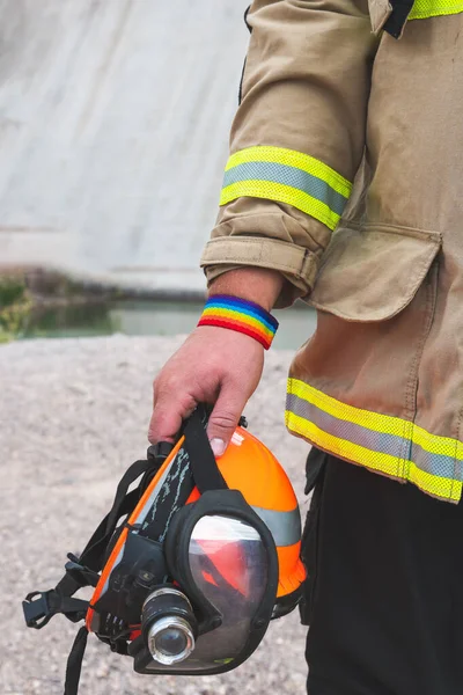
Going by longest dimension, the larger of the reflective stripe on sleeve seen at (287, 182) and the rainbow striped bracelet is the reflective stripe on sleeve.
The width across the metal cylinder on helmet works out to six centimetres.
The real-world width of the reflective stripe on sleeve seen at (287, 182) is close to six centimetres.
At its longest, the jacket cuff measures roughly thirteen centimetres.
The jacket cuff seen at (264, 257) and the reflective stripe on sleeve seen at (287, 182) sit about ten centimetres from each other.
